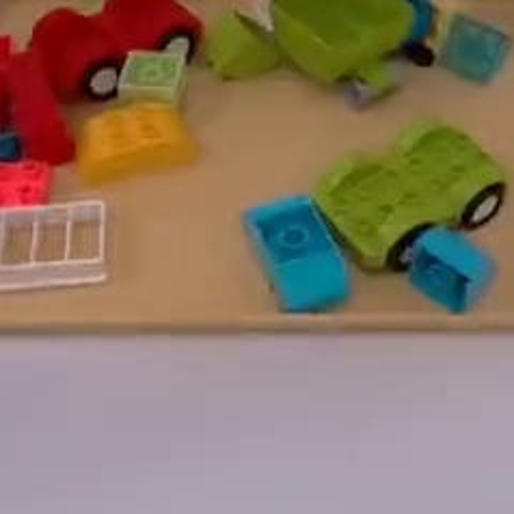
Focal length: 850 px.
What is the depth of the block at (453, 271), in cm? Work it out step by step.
Physical size ≈ 3.7 cm
Endpoints: (415, 246), (484, 292)
Size in pixels = √((484 − 415)² + (292 − 246)²) = 83 px
Distance = focal length × physical size ÷ size in pixels = 850 × 3.7 ÷ 83 = 37.9 cm
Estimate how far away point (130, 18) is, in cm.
50.2
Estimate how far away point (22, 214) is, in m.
0.413
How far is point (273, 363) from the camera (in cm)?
38.0
